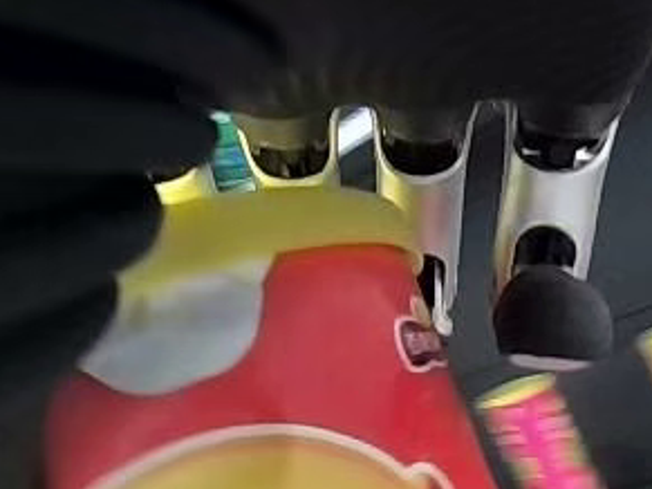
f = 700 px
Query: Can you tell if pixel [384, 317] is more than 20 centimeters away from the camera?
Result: No.
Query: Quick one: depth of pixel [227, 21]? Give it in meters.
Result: Roughly 0.065 meters.
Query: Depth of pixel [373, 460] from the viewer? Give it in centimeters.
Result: Roughly 8.1 centimeters.
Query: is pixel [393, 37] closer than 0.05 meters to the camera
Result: No.
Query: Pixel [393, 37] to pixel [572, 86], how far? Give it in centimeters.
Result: Roughly 3.0 centimeters.
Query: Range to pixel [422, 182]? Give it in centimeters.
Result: Roughly 14.3 centimeters.
